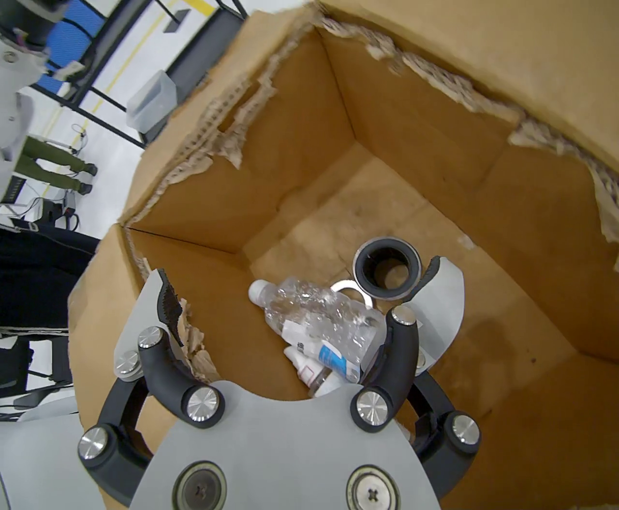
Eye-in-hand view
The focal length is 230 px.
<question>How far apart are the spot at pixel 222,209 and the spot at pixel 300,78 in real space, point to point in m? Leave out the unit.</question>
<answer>0.149</answer>
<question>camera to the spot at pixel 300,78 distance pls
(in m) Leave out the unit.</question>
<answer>0.187</answer>
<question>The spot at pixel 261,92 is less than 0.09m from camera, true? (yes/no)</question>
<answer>No.</answer>
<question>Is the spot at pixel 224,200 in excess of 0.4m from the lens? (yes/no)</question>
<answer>No.</answer>
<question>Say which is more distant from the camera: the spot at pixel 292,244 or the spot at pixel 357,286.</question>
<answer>spot at pixel 292,244</answer>
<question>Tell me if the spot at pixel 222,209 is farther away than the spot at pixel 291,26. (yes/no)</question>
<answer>Yes.</answer>
